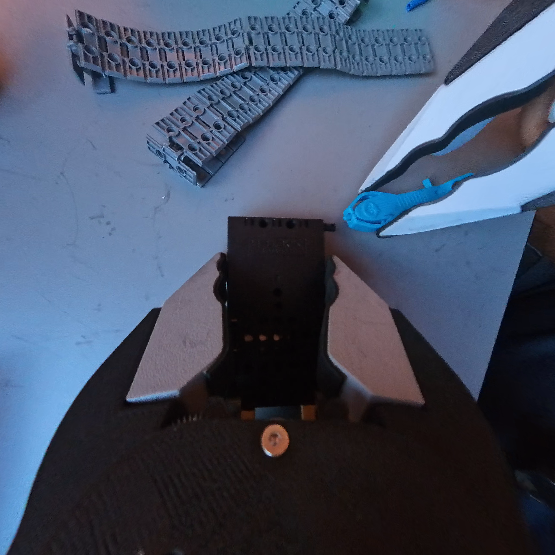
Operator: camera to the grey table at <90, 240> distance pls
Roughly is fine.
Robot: 6 in
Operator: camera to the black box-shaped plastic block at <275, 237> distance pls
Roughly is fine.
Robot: 5 in
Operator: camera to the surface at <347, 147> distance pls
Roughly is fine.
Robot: 7 in
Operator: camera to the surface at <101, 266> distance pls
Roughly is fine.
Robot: 6 in
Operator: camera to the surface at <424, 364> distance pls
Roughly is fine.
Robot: 3 in
